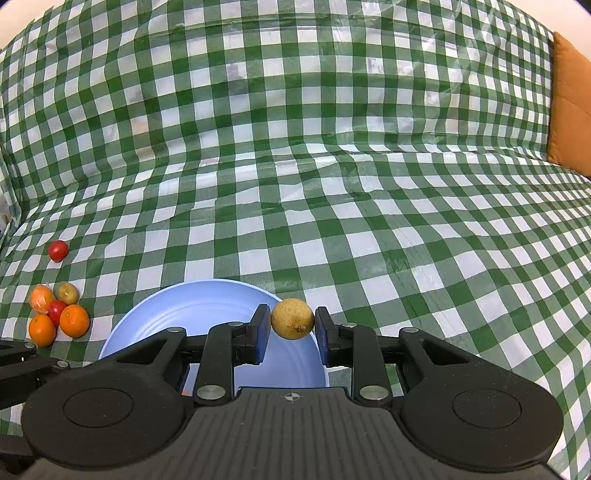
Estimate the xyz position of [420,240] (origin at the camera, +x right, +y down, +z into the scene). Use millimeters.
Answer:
(156, -7, 300)

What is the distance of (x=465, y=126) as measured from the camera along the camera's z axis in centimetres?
42.6

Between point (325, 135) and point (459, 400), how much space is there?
0.432 m

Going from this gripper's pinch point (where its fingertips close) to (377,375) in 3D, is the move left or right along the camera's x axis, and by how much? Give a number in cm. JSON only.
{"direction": "right", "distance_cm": 2.3}

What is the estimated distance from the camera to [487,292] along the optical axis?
0.242 metres

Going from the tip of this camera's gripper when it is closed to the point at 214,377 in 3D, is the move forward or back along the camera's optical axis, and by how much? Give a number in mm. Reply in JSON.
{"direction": "back", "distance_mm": 63}

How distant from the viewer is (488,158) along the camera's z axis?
0.438 meters

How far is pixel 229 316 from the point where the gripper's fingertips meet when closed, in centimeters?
12.5

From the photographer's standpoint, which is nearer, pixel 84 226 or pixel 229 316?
pixel 229 316

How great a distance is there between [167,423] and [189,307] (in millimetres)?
205

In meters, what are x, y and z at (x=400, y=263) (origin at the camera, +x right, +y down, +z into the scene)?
(0.120, 0.019, 0.278)

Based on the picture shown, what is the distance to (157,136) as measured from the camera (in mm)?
357

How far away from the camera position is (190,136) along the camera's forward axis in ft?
1.227

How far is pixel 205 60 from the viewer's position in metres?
0.304

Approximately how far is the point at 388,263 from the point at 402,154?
255 mm

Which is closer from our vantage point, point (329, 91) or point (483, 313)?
point (483, 313)

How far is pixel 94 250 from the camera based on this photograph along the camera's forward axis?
0.309m

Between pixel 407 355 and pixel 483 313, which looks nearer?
pixel 407 355

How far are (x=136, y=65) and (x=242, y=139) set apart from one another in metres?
0.227

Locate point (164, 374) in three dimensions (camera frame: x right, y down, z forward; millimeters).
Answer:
(-40, 39, 66)

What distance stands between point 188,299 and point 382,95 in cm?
43.0

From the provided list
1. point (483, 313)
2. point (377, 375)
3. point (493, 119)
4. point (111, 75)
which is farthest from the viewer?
point (493, 119)

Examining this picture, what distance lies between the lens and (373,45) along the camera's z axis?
0.322 meters

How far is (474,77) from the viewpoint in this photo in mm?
356

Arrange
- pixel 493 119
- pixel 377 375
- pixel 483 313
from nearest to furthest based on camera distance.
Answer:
pixel 377 375
pixel 483 313
pixel 493 119

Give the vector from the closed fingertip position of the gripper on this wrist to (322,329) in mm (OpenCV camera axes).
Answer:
(11, 1, -16)

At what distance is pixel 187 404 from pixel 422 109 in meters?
0.530
